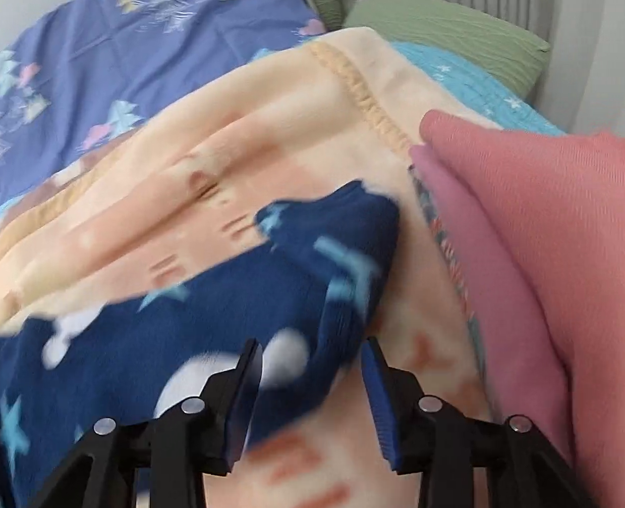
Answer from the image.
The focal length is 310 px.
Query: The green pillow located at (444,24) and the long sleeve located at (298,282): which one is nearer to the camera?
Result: The long sleeve
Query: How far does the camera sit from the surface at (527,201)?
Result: About 0.089m
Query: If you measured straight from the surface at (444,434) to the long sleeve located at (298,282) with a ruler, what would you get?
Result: About 0.116m
